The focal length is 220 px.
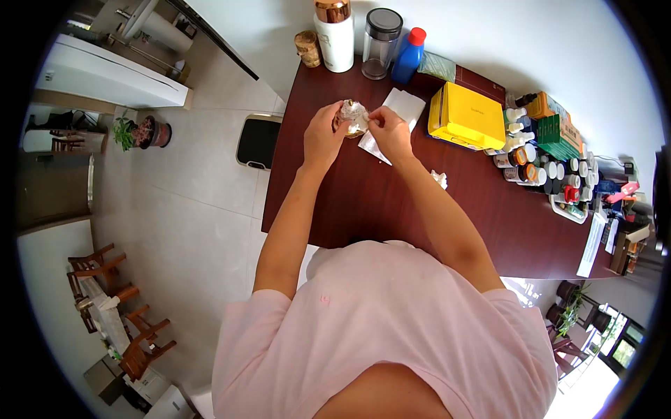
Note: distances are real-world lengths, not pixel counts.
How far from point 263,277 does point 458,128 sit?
1.388 feet

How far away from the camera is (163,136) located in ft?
3.798

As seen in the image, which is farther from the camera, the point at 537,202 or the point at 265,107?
the point at 265,107

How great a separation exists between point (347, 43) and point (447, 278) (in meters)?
0.453

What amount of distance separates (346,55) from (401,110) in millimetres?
180

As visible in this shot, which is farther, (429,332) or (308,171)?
(308,171)

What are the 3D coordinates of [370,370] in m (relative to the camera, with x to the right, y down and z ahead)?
(0.022, 0.138, 0.133)

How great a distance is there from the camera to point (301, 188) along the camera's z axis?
0.353 meters

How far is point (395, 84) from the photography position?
0.461 m

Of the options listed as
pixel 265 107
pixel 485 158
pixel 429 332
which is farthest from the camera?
pixel 265 107

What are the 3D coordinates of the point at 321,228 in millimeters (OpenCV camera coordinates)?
(-49, 63, 497)

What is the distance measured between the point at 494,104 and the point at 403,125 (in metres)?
0.230

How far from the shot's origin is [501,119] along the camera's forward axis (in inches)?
13.34

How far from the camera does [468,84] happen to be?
0.391 meters

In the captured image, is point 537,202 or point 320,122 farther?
point 537,202

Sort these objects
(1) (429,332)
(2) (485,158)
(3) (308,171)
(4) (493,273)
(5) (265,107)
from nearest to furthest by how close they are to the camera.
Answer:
(1) (429,332) < (4) (493,273) < (3) (308,171) < (2) (485,158) < (5) (265,107)

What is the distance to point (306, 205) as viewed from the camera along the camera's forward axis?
361 millimetres

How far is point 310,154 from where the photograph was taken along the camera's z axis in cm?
36.8

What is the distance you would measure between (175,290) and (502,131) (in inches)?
89.85

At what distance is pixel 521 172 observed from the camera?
39.3 cm

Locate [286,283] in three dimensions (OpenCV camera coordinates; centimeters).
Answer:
(-8.6, 12.6, 30.3)

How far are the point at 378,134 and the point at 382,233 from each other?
0.233 metres

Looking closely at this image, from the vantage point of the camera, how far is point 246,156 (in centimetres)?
85.0
